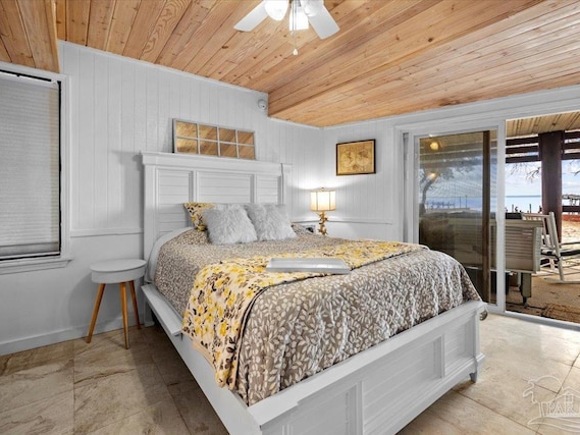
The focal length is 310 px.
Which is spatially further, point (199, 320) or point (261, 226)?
point (261, 226)

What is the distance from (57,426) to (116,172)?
1.98 metres

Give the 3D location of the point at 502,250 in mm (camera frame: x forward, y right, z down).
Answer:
(3293, 2275, 349)

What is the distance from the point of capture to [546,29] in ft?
6.11

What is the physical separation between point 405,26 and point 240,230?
2.01 metres

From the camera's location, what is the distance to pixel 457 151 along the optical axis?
11.9ft

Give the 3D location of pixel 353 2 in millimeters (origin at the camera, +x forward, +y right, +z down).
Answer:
(1984, 406, -1379)

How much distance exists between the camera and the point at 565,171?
239 inches

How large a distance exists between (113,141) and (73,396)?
6.69 feet

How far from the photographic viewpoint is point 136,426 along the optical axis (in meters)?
1.63

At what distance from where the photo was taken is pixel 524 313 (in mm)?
3336

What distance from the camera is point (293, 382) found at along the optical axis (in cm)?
120

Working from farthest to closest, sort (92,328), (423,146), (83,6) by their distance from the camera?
(423,146), (92,328), (83,6)

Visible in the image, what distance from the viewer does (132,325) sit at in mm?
2951

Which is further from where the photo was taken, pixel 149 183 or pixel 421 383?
pixel 149 183

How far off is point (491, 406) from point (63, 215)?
3.33 metres

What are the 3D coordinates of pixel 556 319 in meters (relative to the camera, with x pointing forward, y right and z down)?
(3.10, 2.70, 1.03)

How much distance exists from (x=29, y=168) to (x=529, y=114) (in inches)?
177

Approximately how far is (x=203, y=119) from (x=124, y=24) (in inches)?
44.9

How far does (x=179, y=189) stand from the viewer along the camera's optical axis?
10.4 feet

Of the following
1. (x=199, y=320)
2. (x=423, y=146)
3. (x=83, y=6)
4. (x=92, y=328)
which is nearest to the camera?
(x=199, y=320)

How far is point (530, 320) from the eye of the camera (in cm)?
307
